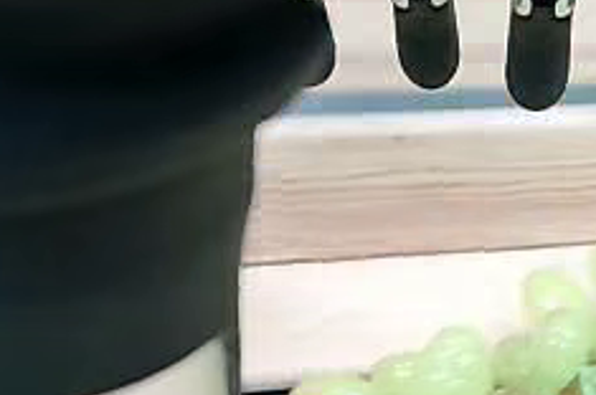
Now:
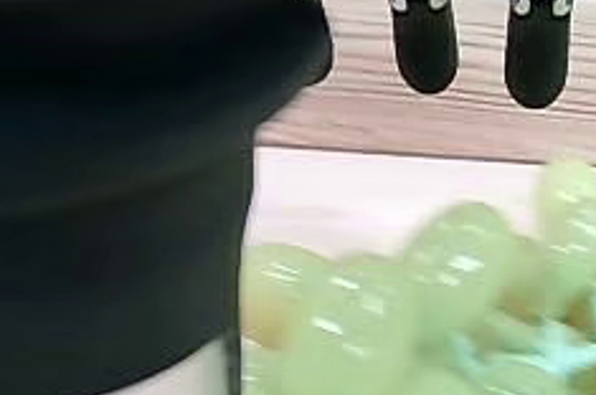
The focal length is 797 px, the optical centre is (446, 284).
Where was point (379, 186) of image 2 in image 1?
[407, 295]
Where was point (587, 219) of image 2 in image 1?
[562, 324]
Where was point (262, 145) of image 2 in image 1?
[309, 273]
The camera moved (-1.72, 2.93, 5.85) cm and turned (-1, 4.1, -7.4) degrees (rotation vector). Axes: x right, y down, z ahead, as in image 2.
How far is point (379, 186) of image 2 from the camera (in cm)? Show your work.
In image 1: (407, 295)
Lens distortion: small
Without the rotation = (407, 295) rotated by (1, -4.1, 7.4) degrees = (349, 272)
Shift in y = 272 - 186 = 86 px
Pixels from centre = 272 - 284 = -12 px
Depth = (focal length · move down - pixels from centre · move ahead) / shift = (797 · 2.93 - (-12) · 5.85) / 86 = (2335.21 - (-70.2)) / 86 = 2405.41 / 86 = 28.0 cm
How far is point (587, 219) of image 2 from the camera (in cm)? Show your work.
In image 1: (562, 324)
Lens distortion: small
Without the rotation = (562, 324) rotated by (1, -4.1, 7.4) degrees = (499, 321)
Shift in y = 321 - 219 = 102 px
Pixels from centre = 321 - 284 = 37 px
Depth = (focal length · move down - pixels from centre · move ahead) / shift = (797 · 2.93 - 37 · 5.85) / 102 = (2335.21 - 216.45) / 102 = 2118.76 / 102 = 20.8 cm
